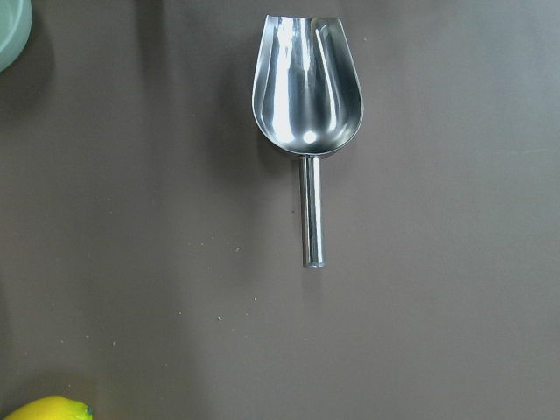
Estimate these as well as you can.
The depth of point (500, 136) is 40.4 centimetres.
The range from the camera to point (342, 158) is 38.9 centimetres.
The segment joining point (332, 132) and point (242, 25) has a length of 13.9 centimetres.
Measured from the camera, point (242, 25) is 38.7 centimetres away.
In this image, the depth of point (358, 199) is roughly 38.9 centimetres.
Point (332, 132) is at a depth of 35.5 centimetres.
